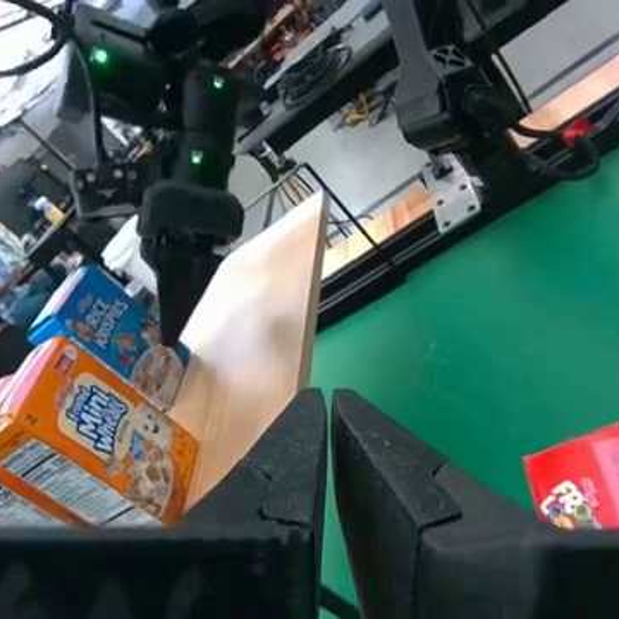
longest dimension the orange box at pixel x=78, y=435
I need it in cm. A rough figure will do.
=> 12 centimetres
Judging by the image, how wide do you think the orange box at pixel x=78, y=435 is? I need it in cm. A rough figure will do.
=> 8 centimetres
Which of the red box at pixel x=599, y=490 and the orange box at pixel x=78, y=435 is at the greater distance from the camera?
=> the orange box
